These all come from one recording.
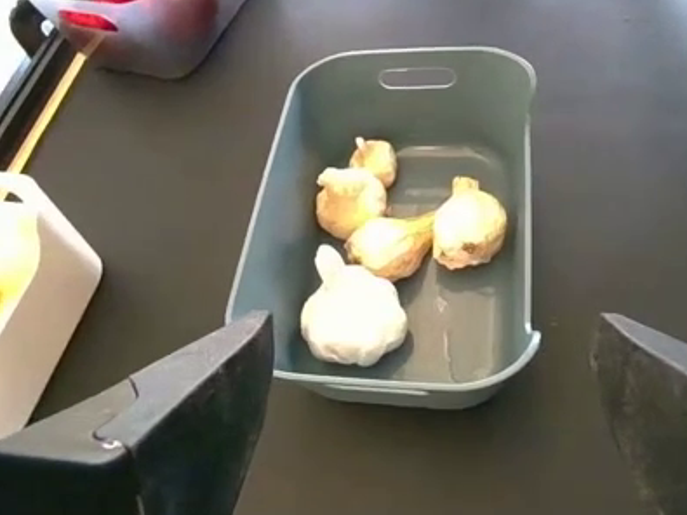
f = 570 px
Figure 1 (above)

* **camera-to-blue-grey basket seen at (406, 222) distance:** 33.3 cm
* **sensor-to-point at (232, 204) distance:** 41.2 cm
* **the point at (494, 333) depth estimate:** 31.4 cm
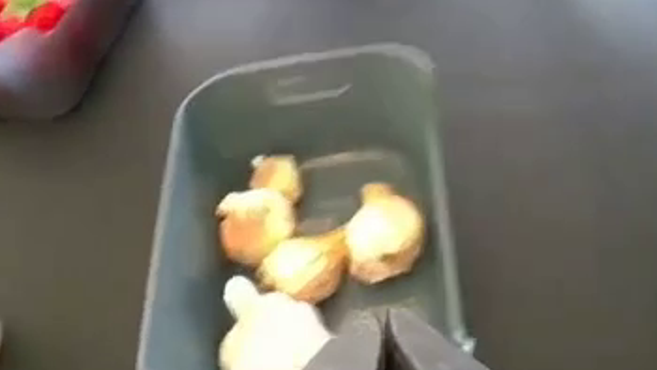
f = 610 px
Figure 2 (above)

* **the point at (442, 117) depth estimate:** 41.0 cm
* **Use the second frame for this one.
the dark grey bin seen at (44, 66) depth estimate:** 46.4 cm
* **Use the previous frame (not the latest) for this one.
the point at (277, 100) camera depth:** 45.4 cm
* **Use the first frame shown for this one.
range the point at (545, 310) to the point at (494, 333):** 3.4 cm
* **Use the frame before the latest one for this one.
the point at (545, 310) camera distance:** 31.9 cm
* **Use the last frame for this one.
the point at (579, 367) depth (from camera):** 30.0 cm
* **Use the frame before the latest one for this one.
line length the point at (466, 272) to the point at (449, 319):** 3.2 cm
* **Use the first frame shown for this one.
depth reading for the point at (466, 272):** 33.8 cm
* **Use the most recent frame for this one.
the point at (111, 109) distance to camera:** 48.5 cm
